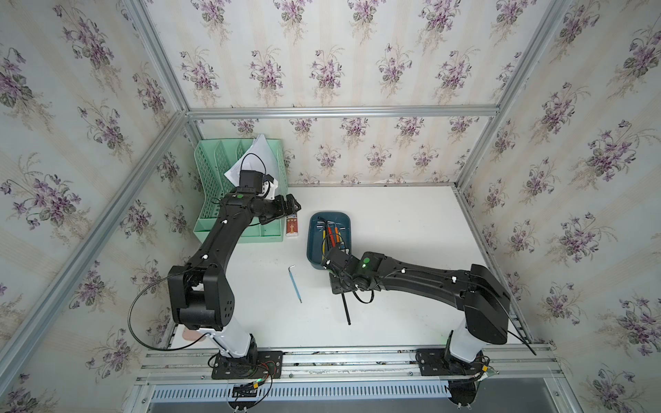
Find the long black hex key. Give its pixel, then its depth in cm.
(327, 242), 101.4 cm
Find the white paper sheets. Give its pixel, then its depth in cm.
(260, 156), 76.1 cm
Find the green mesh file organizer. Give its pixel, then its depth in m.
(213, 157), 0.975 m
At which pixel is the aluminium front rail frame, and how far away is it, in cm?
(398, 366), 75.6 cm
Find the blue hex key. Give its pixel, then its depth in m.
(292, 280), 0.924 m
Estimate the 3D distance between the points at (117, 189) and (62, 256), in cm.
20.3
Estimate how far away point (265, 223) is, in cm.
78.9
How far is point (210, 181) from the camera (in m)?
1.102
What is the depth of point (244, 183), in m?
0.678
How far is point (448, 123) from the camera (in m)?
1.041
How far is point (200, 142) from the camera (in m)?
1.017
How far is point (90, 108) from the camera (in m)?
0.603
